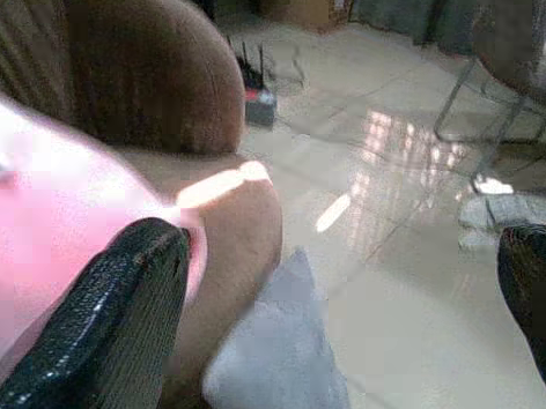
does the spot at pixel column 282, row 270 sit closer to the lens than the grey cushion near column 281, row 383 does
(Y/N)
N
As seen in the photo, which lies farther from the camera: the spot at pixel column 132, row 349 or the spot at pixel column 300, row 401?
The spot at pixel column 300, row 401
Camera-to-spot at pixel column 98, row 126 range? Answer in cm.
92.1 cm
